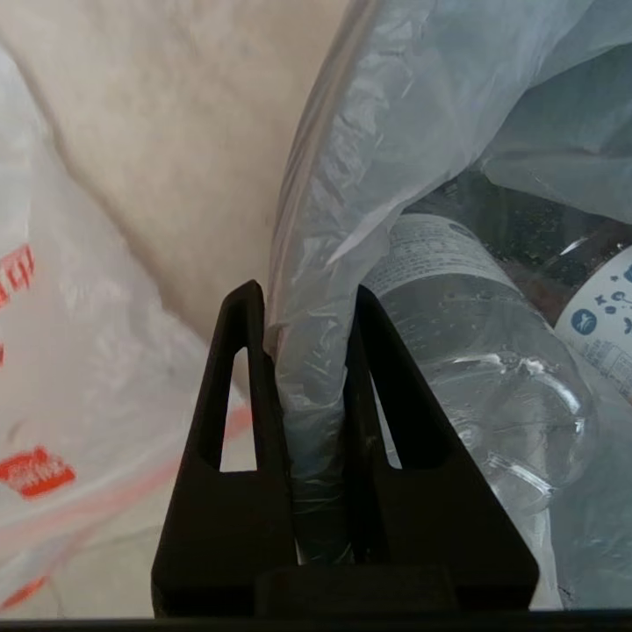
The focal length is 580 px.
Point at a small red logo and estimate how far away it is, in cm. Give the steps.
Position in the image: (33, 472)
Edge pixels: (6, 485), (61, 459)
Size in pixels = √((61 − 6)² + (485 − 459)²) = 61 px
Physical size ≈ 3.6 cm
Distance from the camera = focal length × physical size ÷ size in pixels = 580 × 3.6 ÷ 61 = 34.2 cm
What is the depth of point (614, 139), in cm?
20.5
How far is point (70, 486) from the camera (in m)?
0.343
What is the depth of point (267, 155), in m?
0.391
